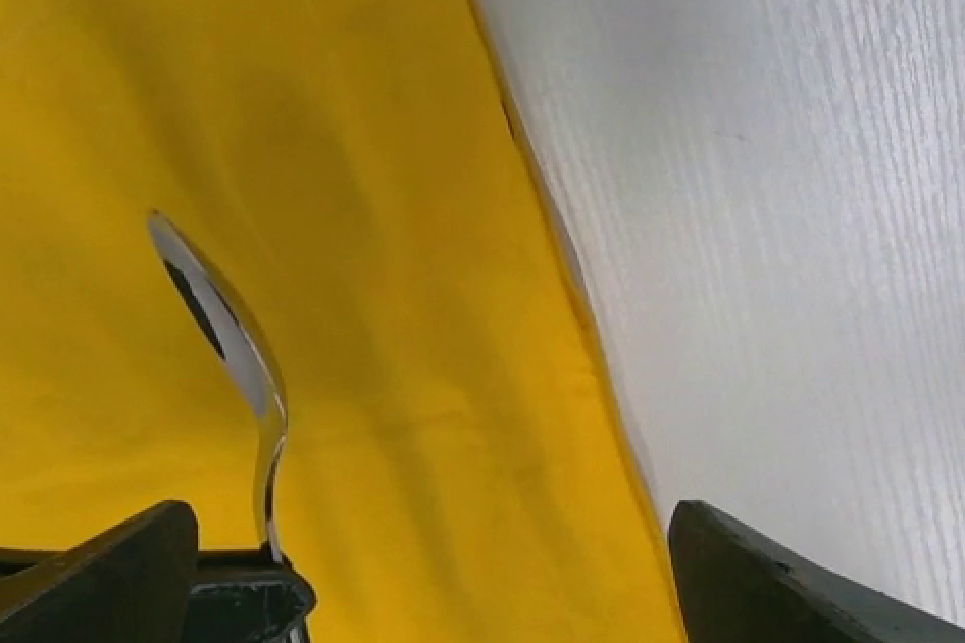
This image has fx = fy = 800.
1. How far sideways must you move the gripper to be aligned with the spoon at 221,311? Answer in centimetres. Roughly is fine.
5 centimeters left.
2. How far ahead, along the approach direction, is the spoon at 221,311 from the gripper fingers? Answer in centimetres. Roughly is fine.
6 centimeters.
